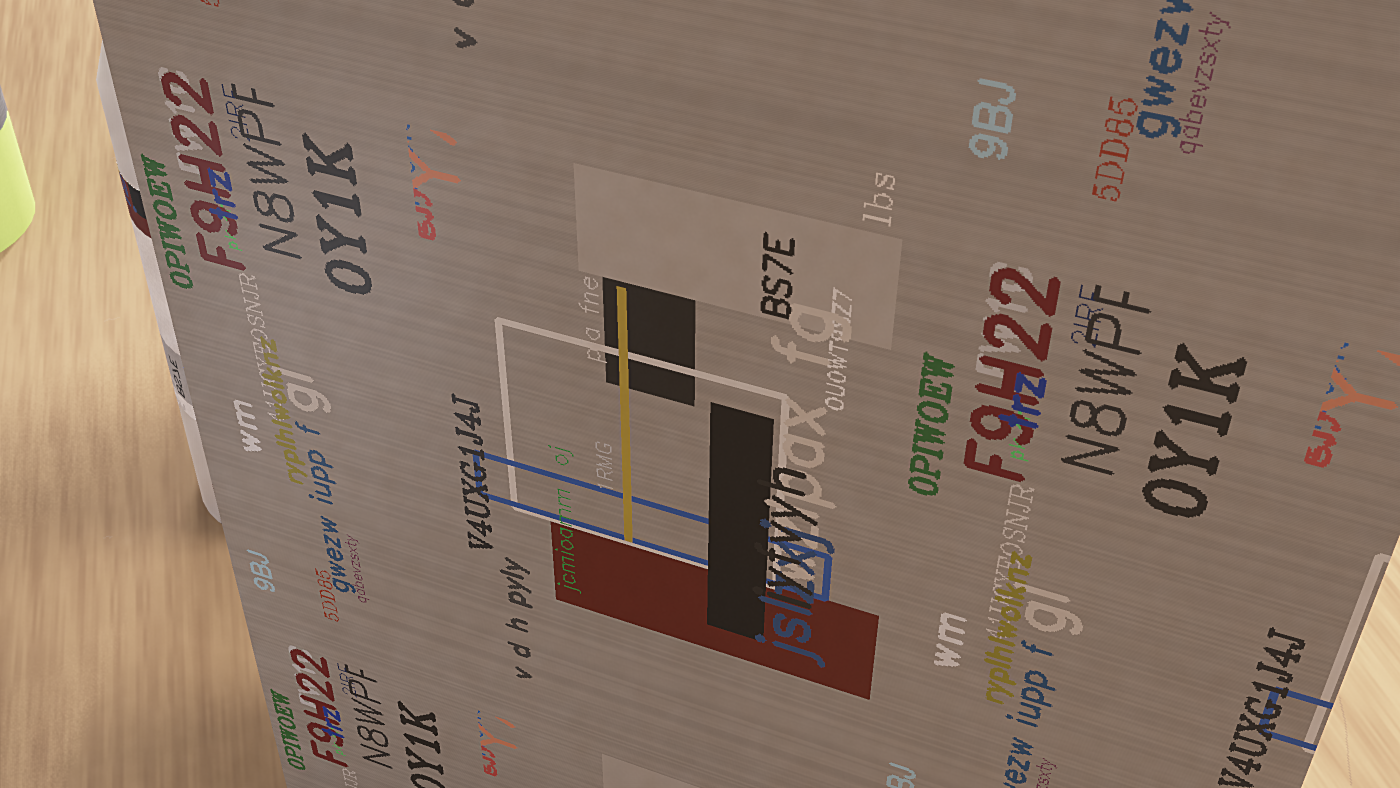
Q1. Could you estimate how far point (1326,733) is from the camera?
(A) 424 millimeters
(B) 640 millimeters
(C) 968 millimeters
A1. A

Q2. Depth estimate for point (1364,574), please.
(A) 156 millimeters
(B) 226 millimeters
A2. B

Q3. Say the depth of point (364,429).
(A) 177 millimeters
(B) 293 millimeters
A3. B

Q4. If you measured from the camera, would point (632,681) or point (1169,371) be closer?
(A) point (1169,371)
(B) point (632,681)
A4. A

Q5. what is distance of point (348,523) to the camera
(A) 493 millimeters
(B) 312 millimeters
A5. B

